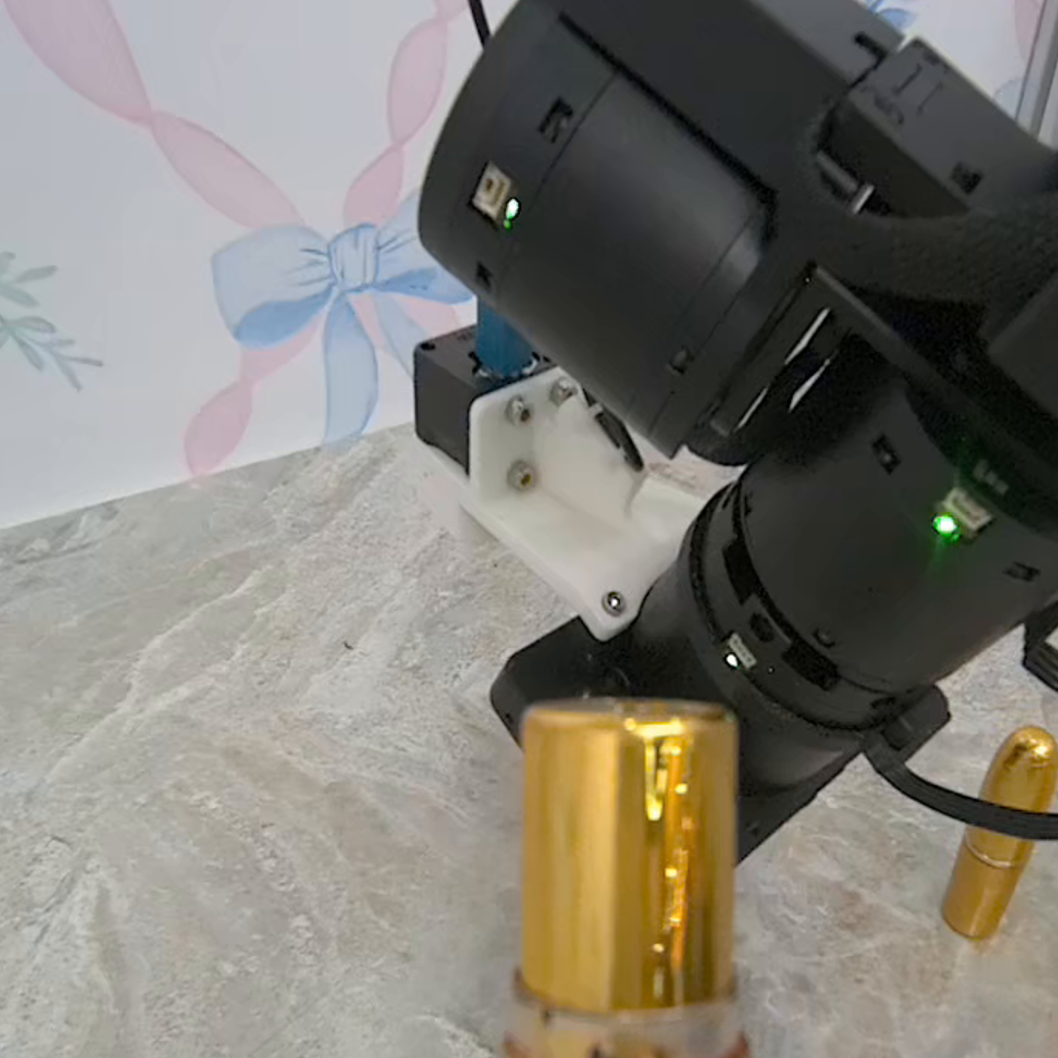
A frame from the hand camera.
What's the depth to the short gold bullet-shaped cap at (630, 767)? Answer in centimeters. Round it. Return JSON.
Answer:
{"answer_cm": 7}
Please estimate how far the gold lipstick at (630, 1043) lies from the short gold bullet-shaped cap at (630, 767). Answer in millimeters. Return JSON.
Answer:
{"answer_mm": 17}
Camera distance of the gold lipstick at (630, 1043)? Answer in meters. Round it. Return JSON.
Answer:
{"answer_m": 0.07}
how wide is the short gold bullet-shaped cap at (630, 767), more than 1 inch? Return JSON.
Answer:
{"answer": false}
